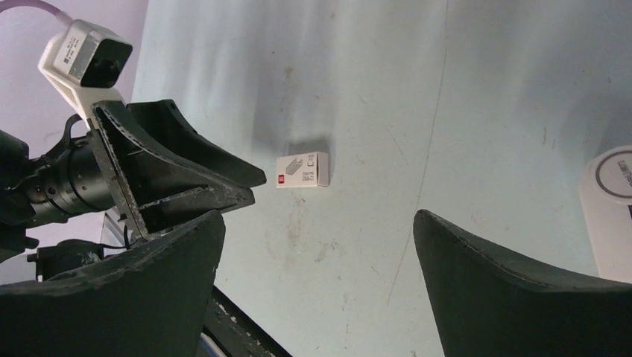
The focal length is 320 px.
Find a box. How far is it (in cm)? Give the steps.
Position in the image: (301, 169)
Endpoints: (302, 154), (303, 187)
Size in the image = sqrt((303 - 302)^2 + (187 - 154)^2) = 33 px
Actual size ≈ 2.9 cm
Depth = focal length * actual size / size in the image = 320 * 2.9 / 33 = 28.1 cm
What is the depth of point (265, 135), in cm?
35.4
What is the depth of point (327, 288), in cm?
27.8
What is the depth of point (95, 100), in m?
0.230
